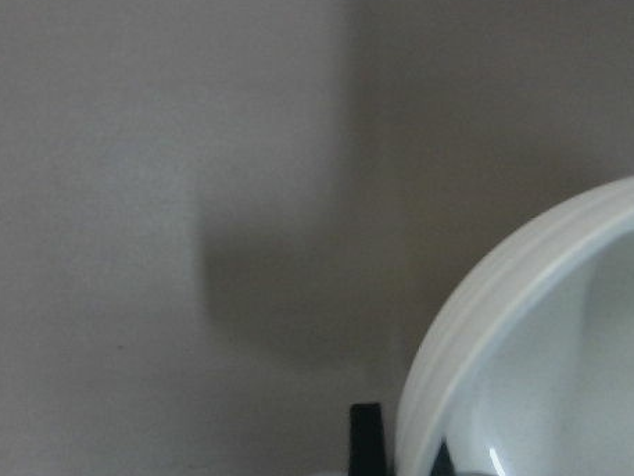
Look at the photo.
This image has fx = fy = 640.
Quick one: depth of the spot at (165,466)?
approx. 19.2cm
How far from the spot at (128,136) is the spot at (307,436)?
approx. 9.9cm
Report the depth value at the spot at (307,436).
approx. 19.2cm
